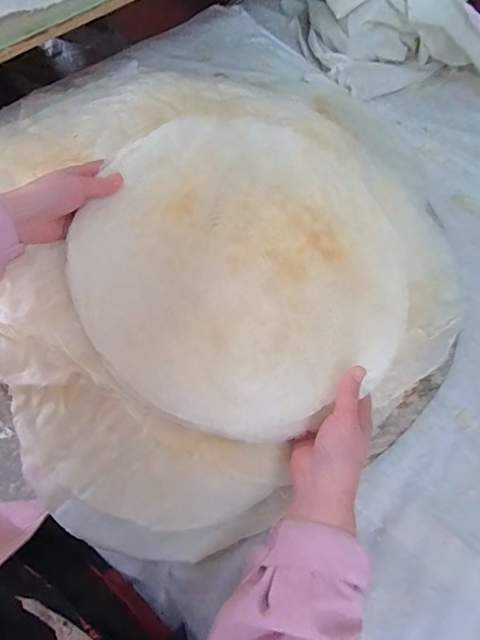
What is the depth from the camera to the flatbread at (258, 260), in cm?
46.9
